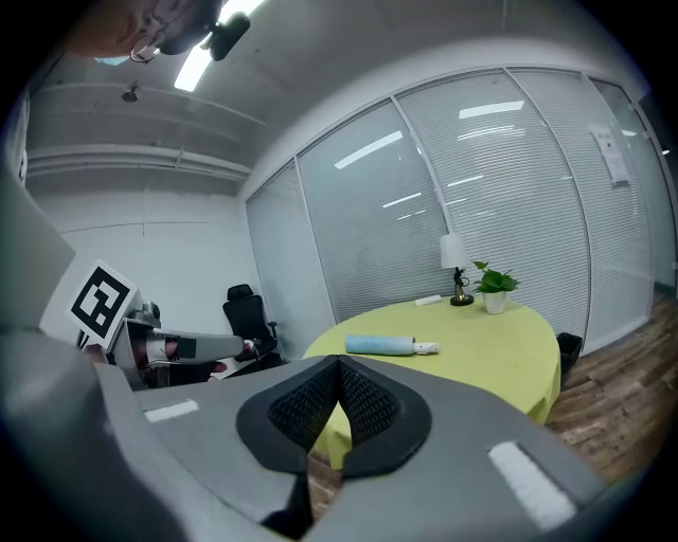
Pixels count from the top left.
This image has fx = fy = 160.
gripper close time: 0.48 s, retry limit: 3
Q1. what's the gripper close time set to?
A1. The gripper close time is 0.48 s.

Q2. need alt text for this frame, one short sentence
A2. Wide-angle gripper view of a round table in an office with glass partition walls.

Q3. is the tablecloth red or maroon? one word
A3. Yellow

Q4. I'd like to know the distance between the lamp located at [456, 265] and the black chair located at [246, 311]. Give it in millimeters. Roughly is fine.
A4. Roughly 2230 mm.

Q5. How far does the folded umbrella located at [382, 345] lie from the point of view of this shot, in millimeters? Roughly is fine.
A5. Roughly 504 mm.

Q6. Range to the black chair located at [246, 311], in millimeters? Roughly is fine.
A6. Roughly 1894 mm.

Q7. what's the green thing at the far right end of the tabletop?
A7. It's a leafy plant in a white pot.

